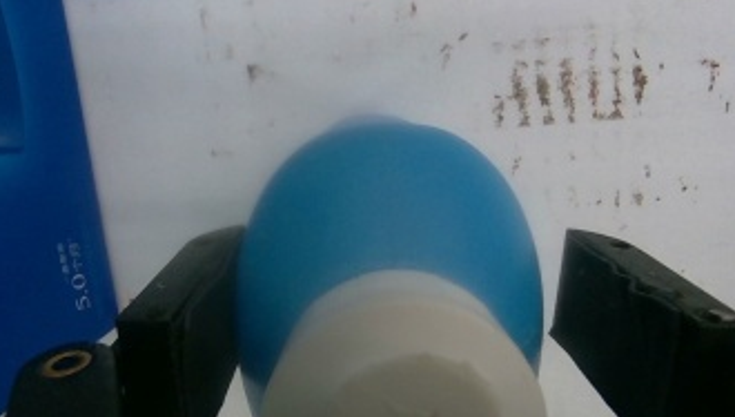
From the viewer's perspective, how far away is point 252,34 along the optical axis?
0.737 feet

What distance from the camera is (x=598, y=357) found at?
9.0cm

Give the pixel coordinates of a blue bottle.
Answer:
(390, 248)

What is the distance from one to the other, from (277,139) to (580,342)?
0.172m

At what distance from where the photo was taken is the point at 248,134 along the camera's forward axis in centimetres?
23.2

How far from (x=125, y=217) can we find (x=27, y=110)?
0.222 feet

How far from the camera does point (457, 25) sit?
22.5 centimetres

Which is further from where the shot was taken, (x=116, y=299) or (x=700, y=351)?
(x=116, y=299)

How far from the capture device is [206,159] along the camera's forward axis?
0.767 ft

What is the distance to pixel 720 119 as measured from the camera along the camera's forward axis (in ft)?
0.767

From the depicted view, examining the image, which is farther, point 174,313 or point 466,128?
point 466,128

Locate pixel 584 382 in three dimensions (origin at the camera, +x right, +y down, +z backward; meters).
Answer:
(0.116, 0.093, -0.257)

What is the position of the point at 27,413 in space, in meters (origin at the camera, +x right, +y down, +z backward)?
(-0.040, 0.024, -0.054)

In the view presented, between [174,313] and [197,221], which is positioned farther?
[197,221]

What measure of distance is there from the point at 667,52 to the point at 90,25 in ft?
0.878

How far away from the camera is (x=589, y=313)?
93 mm

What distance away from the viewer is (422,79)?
22.9 cm

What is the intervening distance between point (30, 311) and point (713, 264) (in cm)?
31.3
